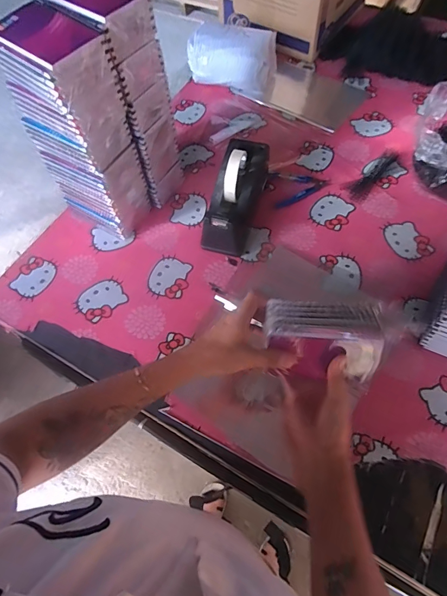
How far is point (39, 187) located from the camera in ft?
6.88

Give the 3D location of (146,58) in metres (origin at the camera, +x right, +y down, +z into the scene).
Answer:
(-0.112, -0.346, 0.554)

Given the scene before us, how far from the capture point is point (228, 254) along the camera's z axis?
27.74 inches

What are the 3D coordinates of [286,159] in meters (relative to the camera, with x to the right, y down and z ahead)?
(0.133, -0.293, 0.814)

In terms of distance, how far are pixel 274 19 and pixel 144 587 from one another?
1162mm

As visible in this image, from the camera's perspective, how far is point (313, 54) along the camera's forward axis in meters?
0.97

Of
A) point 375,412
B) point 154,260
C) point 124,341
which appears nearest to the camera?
point 375,412

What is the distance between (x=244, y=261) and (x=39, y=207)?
178.6cm

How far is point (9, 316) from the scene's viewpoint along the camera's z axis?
0.67m

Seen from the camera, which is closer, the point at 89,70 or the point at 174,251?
the point at 89,70

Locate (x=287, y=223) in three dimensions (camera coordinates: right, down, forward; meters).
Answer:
(0.123, -0.143, 0.739)

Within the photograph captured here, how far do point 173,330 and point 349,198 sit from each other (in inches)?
16.95

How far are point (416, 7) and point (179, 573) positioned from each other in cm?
270.4

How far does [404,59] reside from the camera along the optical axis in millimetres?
916

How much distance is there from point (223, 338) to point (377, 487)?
301 millimetres

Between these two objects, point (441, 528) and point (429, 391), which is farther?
point (429, 391)

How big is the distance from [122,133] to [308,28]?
0.63m

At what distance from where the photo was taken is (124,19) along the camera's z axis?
1.631 feet

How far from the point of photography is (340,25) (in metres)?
1.05

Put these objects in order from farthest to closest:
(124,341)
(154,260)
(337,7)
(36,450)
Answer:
(337,7) → (154,260) → (124,341) → (36,450)

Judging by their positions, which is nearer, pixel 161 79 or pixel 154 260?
pixel 161 79

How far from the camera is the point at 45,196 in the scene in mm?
2094

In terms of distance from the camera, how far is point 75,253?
72.7 cm
